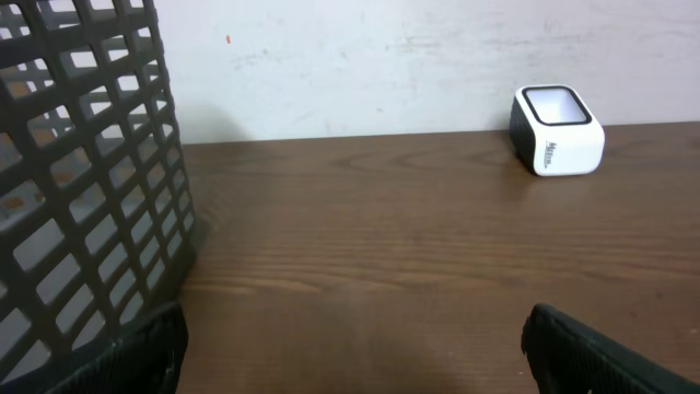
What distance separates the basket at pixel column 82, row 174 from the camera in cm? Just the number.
18.7
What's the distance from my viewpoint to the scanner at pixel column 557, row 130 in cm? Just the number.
44.5
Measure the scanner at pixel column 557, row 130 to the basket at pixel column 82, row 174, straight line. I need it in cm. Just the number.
48.2
